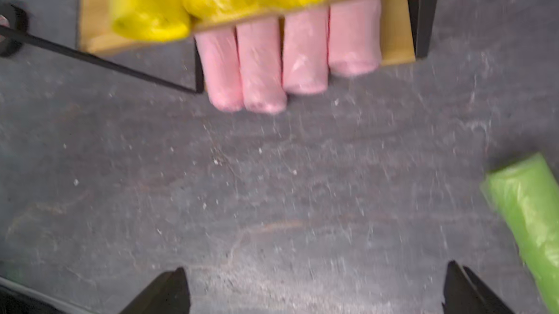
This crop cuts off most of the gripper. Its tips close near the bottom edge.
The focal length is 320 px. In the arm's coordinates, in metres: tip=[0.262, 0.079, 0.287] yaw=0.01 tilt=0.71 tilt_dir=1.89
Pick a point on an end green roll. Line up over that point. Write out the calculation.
End green roll: pixel (523, 191)
Where the gripper would land: (375, 215)
Gap right in the picture ≈ 0.134 m
Gap up in the picture ≈ 0.027 m
Picture right, in the arm's axes = (cos(yaw), sin(yaw)) = (cos(0.01), sin(0.01)) = (1.000, 0.010)
Picture up, in the arm's axes = (-sin(yaw), cos(yaw)) = (-0.010, 1.000)
Move = gap right · picture right + gap up · picture up = 0.134 · (1.000, 0.010) + 0.027 · (-0.010, 1.000) = (0.134, 0.028) m
Goal = tip + move = (0.262, 0.079) + (0.134, 0.028) = (0.396, 0.107) m
Distance to move = √(0.134² + 0.028²) = 0.137 m
Already lined up (within 0.02 m)? 0.137 ≥ 0.02, so no
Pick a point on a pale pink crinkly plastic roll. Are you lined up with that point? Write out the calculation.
Pale pink crinkly plastic roll: pixel (304, 25)
Where the gripper would land: (375, 215)
Gap right in the picture ≈ -0.067 m
Gap up in the picture ≈ 0.192 m
Picture right, in the arm's axes = (cos(yaw), sin(yaw)) = (cos(0.01), sin(0.01)) = (1.000, 0.010)
Picture up, in the arm's axes = (-sin(yaw), cos(yaw)) = (-0.010, 1.000)
Move = gap right · picture right + gap up · picture up = -0.067 · (1.000, 0.010) + 0.192 · (-0.010, 1.000) = (-0.069, 0.191) m
Goal = tip + move = (0.262, 0.079) + (-0.069, 0.191) = (0.193, 0.270) m
Distance to move = √((-0.069)² + 0.191²) = 0.203 m
Lined up (within 0.02 m)? 0.203 ≥ 0.02, so no
